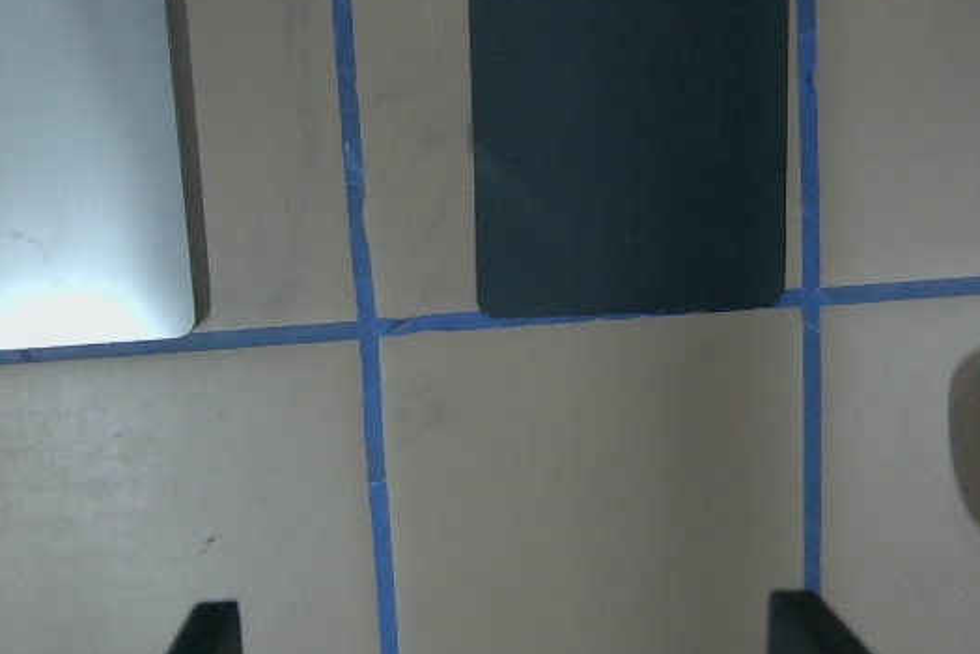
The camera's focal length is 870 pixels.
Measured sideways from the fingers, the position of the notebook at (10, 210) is 23 centimeters to the left.
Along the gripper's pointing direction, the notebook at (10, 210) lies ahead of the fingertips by 29 centimeters.
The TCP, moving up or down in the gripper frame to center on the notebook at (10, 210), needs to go 7 centimeters up.
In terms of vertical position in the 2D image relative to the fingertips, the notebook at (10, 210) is further up.
